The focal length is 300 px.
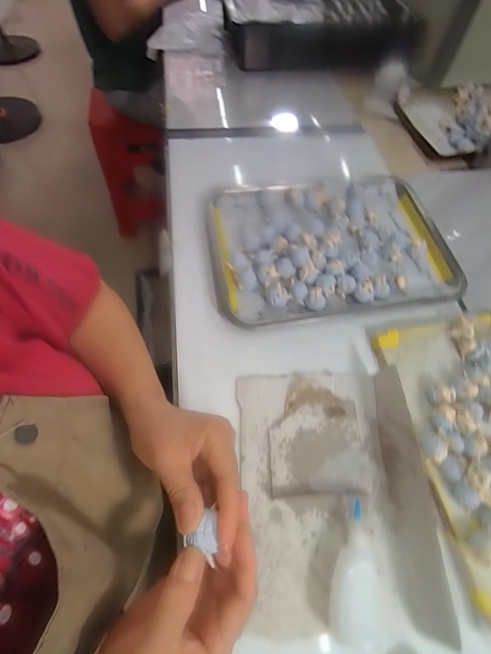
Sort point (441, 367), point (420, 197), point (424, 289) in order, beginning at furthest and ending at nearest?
point (420, 197)
point (424, 289)
point (441, 367)

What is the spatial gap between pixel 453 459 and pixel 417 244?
302 mm

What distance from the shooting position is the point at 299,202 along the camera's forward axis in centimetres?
49.4

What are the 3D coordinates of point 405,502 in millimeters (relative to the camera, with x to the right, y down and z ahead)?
(158, 172, 287)

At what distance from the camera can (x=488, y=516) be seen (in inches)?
11.14

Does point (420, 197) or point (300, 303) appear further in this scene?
point (420, 197)

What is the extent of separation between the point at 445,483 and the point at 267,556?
0.20 metres

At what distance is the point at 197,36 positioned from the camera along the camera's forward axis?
0.77m

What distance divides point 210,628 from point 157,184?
146.1cm

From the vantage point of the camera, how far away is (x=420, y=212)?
0.50 metres

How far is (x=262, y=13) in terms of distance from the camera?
31.22 inches

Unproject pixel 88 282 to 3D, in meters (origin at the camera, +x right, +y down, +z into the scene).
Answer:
(-0.164, -0.048, 0.338)

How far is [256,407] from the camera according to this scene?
350 mm

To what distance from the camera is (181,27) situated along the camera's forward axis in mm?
796

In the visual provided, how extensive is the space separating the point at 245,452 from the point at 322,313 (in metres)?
0.19

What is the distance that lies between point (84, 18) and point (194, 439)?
125.2 centimetres

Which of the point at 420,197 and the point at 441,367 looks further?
the point at 420,197

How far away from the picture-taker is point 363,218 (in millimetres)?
476

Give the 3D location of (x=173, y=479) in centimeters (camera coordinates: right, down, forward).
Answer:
(-5.0, 10.8, 22.1)

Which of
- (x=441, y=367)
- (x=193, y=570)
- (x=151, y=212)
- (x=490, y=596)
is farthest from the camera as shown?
(x=151, y=212)

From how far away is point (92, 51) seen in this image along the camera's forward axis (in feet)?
3.28

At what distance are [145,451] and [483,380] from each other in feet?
1.25

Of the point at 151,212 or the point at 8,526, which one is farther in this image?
the point at 151,212
